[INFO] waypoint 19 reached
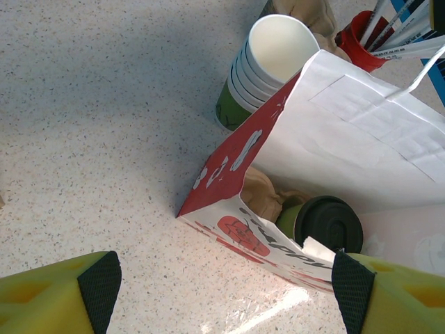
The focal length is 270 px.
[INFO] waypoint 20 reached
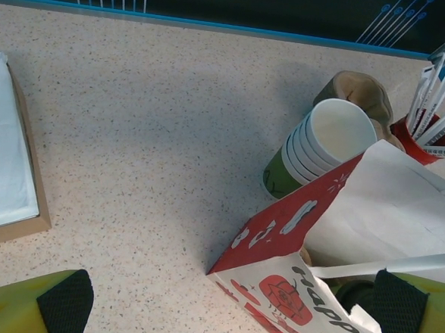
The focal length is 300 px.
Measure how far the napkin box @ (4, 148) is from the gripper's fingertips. 346 millimeters.
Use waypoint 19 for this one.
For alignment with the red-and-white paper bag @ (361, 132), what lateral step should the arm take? Right by 118 millimeters.
